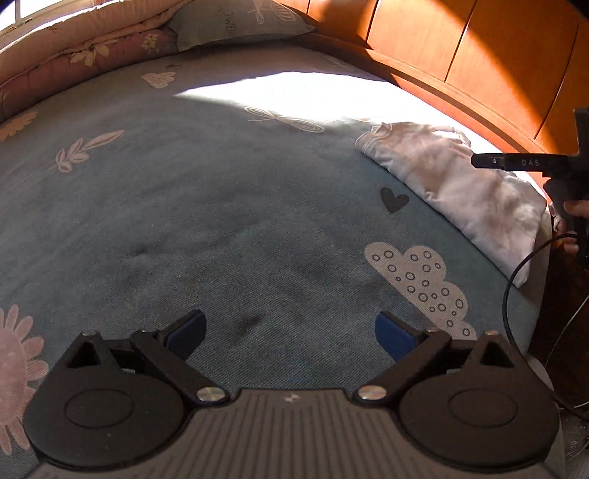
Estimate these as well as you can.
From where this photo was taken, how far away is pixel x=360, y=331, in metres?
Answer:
roughly 0.19 m
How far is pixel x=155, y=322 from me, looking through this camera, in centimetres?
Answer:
roughly 17 cm
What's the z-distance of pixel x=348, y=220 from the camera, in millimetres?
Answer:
roughly 253 mm
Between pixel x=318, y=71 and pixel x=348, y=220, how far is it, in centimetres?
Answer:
roughly 49 cm
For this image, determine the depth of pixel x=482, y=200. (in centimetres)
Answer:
roughly 29 cm
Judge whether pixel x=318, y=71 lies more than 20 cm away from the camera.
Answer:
yes
